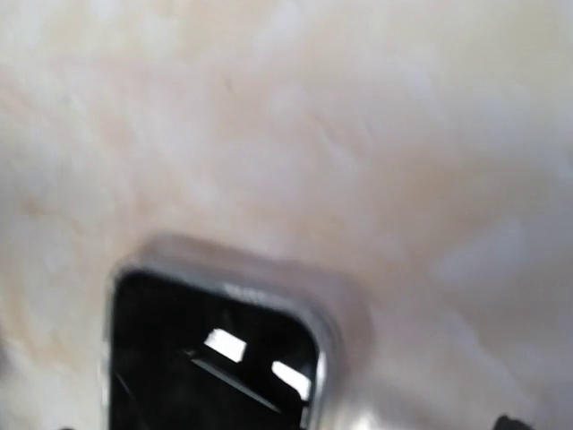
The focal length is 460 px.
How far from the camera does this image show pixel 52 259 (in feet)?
0.546

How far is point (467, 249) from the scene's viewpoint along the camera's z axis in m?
0.103

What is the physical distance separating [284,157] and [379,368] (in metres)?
0.061

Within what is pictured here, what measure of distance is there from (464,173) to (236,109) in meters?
0.065

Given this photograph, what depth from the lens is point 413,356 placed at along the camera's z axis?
10.9 cm

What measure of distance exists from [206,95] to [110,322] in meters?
0.083

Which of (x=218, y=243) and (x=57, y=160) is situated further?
(x=57, y=160)

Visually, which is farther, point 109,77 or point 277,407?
point 109,77

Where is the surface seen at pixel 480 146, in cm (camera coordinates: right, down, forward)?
(4.6, -1.6, 10.1)

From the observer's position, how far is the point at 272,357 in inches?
4.81

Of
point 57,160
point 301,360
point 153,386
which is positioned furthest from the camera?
point 57,160

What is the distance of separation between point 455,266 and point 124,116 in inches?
4.50

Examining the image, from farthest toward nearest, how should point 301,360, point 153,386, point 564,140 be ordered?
1. point 153,386
2. point 301,360
3. point 564,140

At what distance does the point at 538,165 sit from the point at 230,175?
8.1cm

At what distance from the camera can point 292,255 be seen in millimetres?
123

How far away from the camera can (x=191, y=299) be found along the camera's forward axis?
133 mm

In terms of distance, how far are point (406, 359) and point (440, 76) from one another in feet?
0.230

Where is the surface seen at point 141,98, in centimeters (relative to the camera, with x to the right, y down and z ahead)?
(-4.7, -3.9, 14.5)

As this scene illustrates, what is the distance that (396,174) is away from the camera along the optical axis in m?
0.110

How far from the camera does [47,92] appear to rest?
168 millimetres

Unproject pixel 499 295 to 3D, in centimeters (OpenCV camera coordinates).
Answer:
(5.1, 1.9, 10.0)

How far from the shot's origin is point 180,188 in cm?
13.8

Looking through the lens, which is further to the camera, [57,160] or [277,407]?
[57,160]
